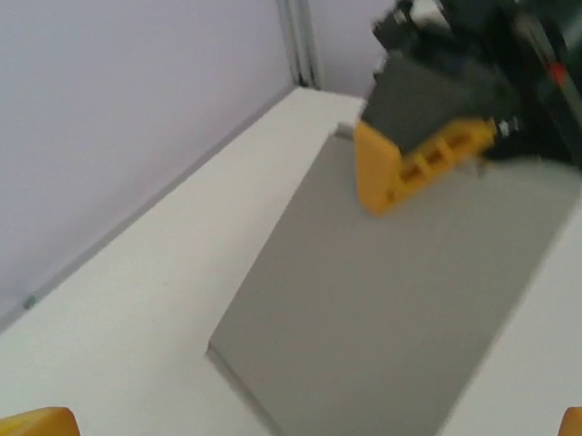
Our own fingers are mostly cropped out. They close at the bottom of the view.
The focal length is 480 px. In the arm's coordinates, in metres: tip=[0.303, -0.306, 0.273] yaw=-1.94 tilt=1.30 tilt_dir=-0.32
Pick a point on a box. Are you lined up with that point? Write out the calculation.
Box: at (406, 317)
Going straight down, the gripper lands: below the image
Error right in the image ≈ 0.023 m
Error up in the image ≈ 0.079 m
Image right, in the arm's axes = (cos(yaw), sin(yaw)) = (cos(-1.94), sin(-1.94)) = (-0.361, -0.933)
Image up, in the arm's axes = (-sin(yaw), cos(yaw)) = (0.933, -0.361)
Move = error right · image right + error up · image up = 0.023 · (-0.361, -0.933) + 0.079 · (0.933, -0.361) = (0.065, -0.050) m
Target = tip + move = (0.303, -0.306) + (0.065, -0.050) = (0.368, -0.356) m
Length of the move = √(0.065² + (-0.050)²) = 0.082 m
Lined up (within 0.02 m)? 0.082 ≥ 0.02, so no
